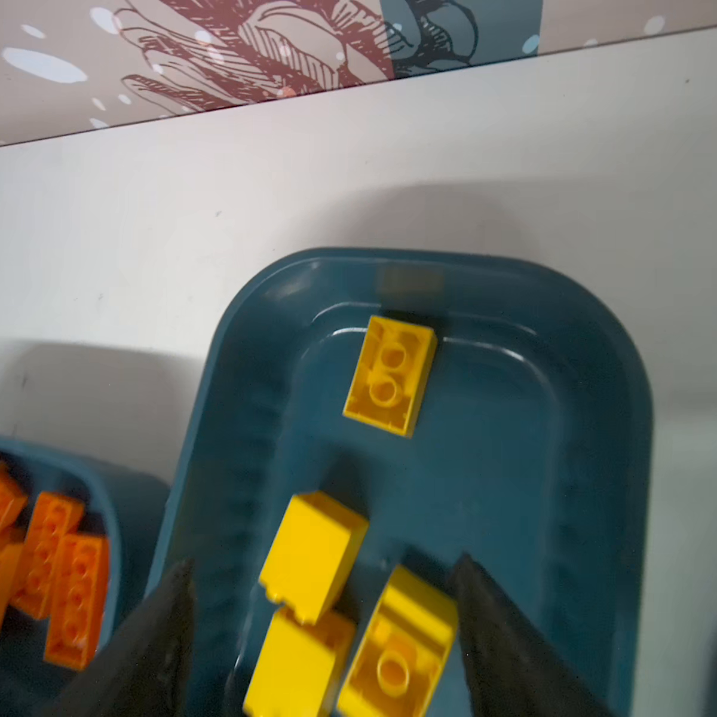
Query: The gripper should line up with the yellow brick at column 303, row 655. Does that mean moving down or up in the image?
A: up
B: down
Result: B: down
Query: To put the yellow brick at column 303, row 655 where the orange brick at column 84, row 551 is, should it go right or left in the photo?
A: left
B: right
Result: A: left
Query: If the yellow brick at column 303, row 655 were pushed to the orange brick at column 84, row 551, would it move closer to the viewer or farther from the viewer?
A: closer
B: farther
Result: B: farther
